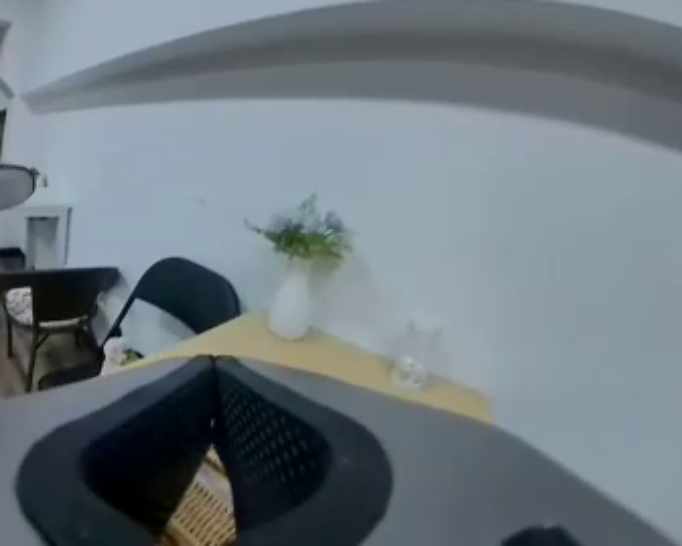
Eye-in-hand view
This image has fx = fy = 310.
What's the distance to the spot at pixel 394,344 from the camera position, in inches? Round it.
Its depth is about 30 inches.
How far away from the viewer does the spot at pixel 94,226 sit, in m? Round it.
1.15 meters from the camera.
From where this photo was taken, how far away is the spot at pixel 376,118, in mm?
688 millimeters from the camera.
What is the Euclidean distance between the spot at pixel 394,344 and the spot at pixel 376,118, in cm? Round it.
Close to 52 centimeters.
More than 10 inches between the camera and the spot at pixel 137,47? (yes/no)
Yes
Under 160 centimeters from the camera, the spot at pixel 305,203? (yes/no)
Yes
